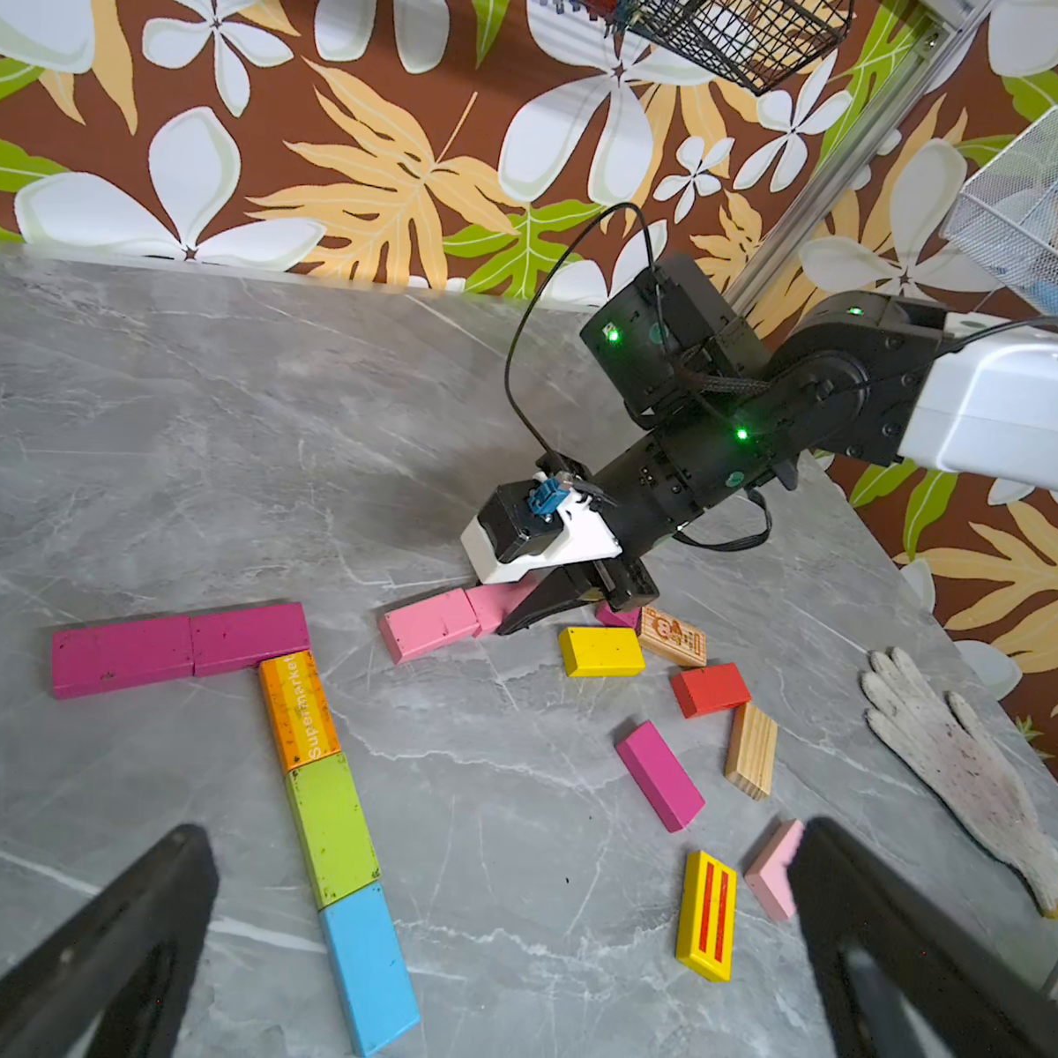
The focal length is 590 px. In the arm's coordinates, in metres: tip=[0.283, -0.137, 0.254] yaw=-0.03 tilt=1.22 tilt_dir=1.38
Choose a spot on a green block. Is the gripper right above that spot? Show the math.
Green block: pixel (337, 843)
Spot straight below the gripper: (273, 998)
Error right in the image ~ 0.014 m
Error up in the image ~ 0.057 m
Image right, in the arm's axes = (cos(yaw), sin(yaw)) = (cos(-0.03), sin(-0.03)) = (1.000, -0.030)
Image up, in the arm's axes = (-sin(yaw), cos(yaw)) = (0.030, 1.000)
Move = error right * image right + error up * image up = 0.014 * (1.000, -0.030) + 0.057 * (0.030, 1.000) = (0.016, 0.057) m
New position = tip + move = (0.283, -0.137) + (0.016, 0.057) = (0.299, -0.080) m
Distance to move = sqrt(0.016**2 + 0.057**2) = 0.059 m
Lined up (within 0.02 m)? 0.059 >= 0.02, so no
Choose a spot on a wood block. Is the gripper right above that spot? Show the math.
Wood block: pixel (295, 699)
Spot straight below the gripper: (273, 998)
Error right in the image ~ -0.021 m (as if seen from straight overhead; perspective puts the point's pixel right of the landing spot)
Error up in the image ~ 0.120 m
Image right, in the arm's axes = (cos(yaw), sin(yaw)) = (cos(-0.03), sin(-0.03)) = (1.000, -0.030)
Image up, in the arm's axes = (-sin(yaw), cos(yaw)) = (0.030, 1.000)
Move = error right * image right + error up * image up = -0.021 * (1.000, -0.030) + 0.120 * (0.030, 1.000) = (-0.017, 0.121) m
New position = tip + move = (0.283, -0.137) + (-0.017, 0.121) = (0.266, -0.016) m
Distance to move = sqrt((-0.017)**2 + 0.121**2) = 0.122 m
Lined up (within 0.02 m)? 0.122 >= 0.02, so no
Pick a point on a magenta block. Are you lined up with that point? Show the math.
Magenta block: pixel (666, 784)
Spot straight below the gripper: (273, 998)
Error right in the image ~ 0.220 m
Error up in the image ~ 0.112 m
Image right, in the arm's axes = (cos(yaw), sin(yaw)) = (cos(-0.03), sin(-0.03)) = (1.000, -0.030)
Image up, in the arm's axes = (-sin(yaw), cos(yaw)) = (0.030, 1.000)
Move = error right * image right + error up * image up = 0.220 * (1.000, -0.030) + 0.112 * (0.030, 1.000) = (0.223, 0.105) m
New position = tip + move = (0.283, -0.137) + (0.223, 0.105) = (0.506, -0.032) m
Distance to move = sqrt(0.223**2 + 0.105**2) = 0.246 m
Lined up (within 0.02 m)? 0.246 >= 0.02, so no
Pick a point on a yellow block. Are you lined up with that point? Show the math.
Yellow block: pixel (712, 883)
Spot straight below the gripper: (273, 998)
Error right in the image ~ 0.245 m
Error up in the image ~ 0.060 m
Image right, in the arm's axes = (cos(yaw), sin(yaw)) = (cos(-0.03), sin(-0.03)) = (1.000, -0.030)
Image up, in the arm's axes = (-sin(yaw), cos(yaw)) = (0.030, 1.000)
Move = error right * image right + error up * image up = 0.245 * (1.000, -0.030) + 0.060 * (0.030, 1.000) = (0.247, 0.053) m
New position = tip + move = (0.283, -0.137) + (0.247, 0.053) = (0.530, -0.084) m
Distance to move = sqrt(0.247**2 + 0.053**2) = 0.253 m
Lined up (within 0.02 m)? 0.253 >= 0.02, so no
